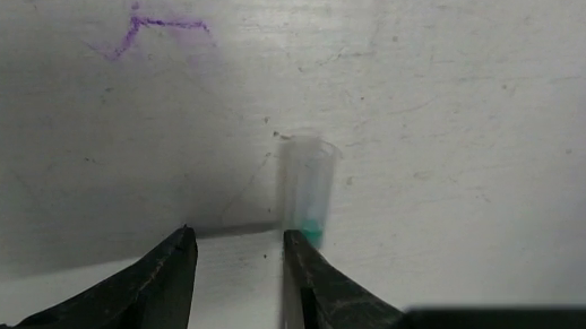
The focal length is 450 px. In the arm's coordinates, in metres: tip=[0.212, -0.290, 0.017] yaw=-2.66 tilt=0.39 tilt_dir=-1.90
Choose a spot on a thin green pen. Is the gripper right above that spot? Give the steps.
Thin green pen: at (307, 190)
Going straight down, the gripper lands at: (232, 228)
Offset right in the image ≈ 0.026 m
Offset up in the image ≈ 0.011 m
Image right, in the arm's axes = (cos(yaw), sin(yaw)) = (cos(-2.66), sin(-2.66)) = (-0.886, -0.463)
Image up, in the arm's axes = (-sin(yaw), cos(yaw)) = (0.463, -0.886)
Move = offset right * image right + offset up * image up = 0.026 * (-0.886, -0.463) + 0.011 * (0.463, -0.886) = (-0.018, -0.022) m
Target = tip + move = (0.212, -0.290) + (-0.018, -0.022) = (0.194, -0.312) m
Length of the move = sqrt((-0.018)^2 + (-0.022)^2) = 0.028 m
Lined up (within 0.02 m)? 0.028 >= 0.02, so no
